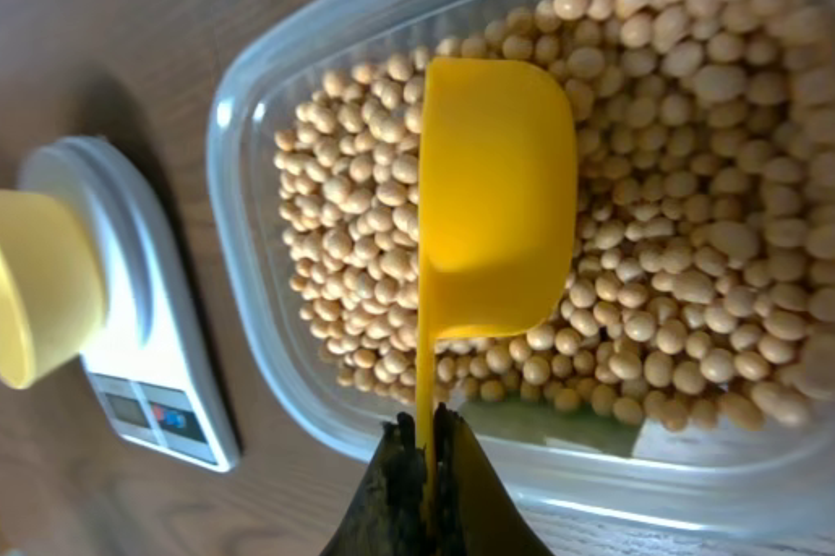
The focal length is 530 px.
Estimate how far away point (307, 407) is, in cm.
15.9
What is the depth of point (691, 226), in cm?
11.3
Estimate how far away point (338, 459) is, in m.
0.280
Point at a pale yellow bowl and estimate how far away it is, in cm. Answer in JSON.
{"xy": [12, 239], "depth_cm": 26.5}
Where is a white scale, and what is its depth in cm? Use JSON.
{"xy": [145, 357], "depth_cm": 33.2}
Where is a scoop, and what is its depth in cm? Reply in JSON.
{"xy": [498, 138], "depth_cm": 10.0}
